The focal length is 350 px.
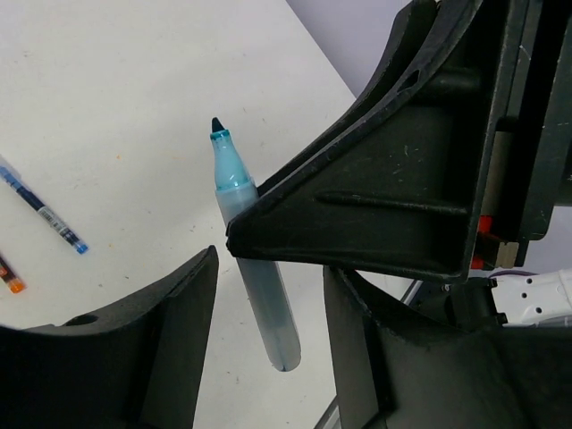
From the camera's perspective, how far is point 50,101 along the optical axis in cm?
39.1

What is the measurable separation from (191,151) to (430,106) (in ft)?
1.315

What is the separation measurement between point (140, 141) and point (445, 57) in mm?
405

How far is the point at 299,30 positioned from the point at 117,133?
0.469m

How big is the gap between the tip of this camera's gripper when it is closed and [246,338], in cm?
29.7

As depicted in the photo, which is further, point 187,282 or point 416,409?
point 187,282

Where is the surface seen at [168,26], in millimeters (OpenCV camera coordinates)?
(-176, -289, 526)

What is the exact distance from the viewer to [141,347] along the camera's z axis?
7.2 centimetres

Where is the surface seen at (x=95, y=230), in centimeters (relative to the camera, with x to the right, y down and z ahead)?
(-20.0, 1.4, 36.8)

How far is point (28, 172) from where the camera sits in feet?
1.157

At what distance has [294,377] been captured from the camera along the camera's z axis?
1.412 feet

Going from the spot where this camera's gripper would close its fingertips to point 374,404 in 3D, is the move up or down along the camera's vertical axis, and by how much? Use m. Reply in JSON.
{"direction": "down", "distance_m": 0.019}

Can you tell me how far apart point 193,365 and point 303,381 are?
14.36 inches

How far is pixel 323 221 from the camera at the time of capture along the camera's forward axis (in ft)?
0.393

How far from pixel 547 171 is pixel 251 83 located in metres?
0.536

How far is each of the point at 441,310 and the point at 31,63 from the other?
0.635 metres

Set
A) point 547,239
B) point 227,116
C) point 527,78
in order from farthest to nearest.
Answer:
point 547,239
point 227,116
point 527,78

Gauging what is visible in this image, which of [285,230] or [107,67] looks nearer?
[285,230]

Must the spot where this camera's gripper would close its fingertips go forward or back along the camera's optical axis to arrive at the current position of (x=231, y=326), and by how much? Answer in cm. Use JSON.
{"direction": "forward", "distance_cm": 26.1}

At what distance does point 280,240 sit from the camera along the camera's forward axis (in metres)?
0.121

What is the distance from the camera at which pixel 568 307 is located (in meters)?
0.404

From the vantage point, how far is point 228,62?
568 mm

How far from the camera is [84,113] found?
0.407 metres

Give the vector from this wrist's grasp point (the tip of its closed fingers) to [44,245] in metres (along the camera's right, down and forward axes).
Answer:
(-0.229, 0.010, 0.188)

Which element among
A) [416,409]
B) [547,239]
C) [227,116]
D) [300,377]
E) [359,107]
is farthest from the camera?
[547,239]

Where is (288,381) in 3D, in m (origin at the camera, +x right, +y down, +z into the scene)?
(0.004, 0.200, 0.424)
